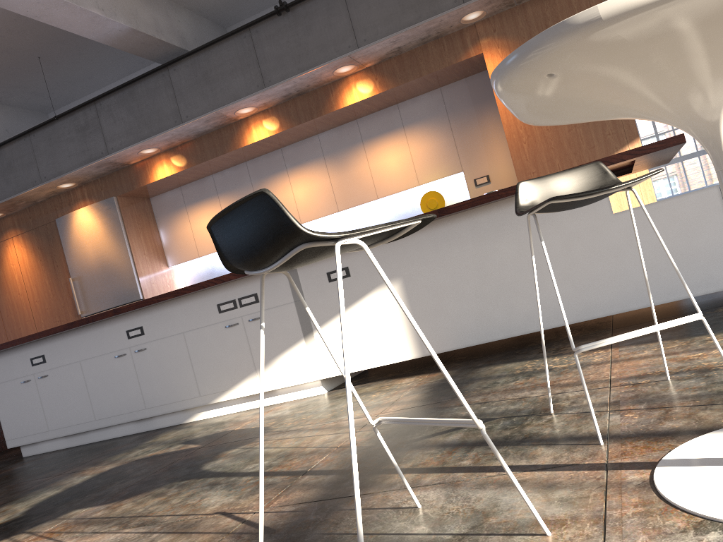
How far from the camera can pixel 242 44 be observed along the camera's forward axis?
600 cm

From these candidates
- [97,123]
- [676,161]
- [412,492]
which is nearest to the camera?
[412,492]

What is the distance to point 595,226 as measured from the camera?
3.52 meters

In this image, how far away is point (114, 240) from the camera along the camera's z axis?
7293 millimetres

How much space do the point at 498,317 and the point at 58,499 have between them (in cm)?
254

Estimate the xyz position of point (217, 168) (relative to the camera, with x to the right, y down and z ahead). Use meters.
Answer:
(-1.98, -1.35, 7.24)

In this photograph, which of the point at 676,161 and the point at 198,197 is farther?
the point at 676,161

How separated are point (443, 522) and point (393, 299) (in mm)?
2500

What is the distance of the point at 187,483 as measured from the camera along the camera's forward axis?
268cm

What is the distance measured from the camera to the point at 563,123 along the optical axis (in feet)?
5.22

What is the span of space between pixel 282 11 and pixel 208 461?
431 cm

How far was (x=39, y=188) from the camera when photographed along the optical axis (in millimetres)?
7122

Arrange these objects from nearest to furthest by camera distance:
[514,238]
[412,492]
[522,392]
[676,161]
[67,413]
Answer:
[412,492] < [522,392] < [514,238] < [67,413] < [676,161]

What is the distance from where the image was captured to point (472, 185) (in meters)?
6.41

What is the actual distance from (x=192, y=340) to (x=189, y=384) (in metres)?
0.33

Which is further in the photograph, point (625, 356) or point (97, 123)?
point (97, 123)

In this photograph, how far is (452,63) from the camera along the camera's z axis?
5827mm

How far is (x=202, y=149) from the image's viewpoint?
6841 mm

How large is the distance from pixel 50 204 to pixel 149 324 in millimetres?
4020

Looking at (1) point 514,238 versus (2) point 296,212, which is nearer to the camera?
(1) point 514,238

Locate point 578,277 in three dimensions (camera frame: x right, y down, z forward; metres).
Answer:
(1.09, -0.04, 3.58)

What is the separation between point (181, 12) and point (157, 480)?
5278 mm

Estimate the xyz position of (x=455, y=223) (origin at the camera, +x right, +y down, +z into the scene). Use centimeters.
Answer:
(41, -37, 380)
